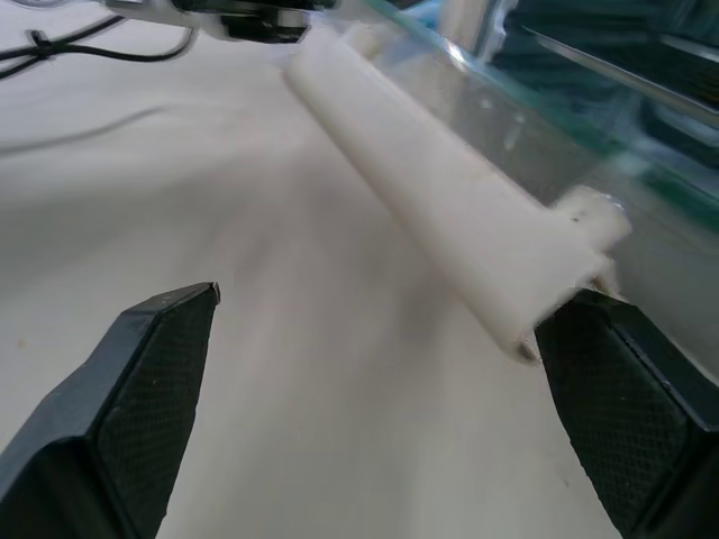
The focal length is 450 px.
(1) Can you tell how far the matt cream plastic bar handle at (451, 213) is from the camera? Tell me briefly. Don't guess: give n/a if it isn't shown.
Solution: I'd say 0.090 m.
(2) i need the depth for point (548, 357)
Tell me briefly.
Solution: 0.083 m.
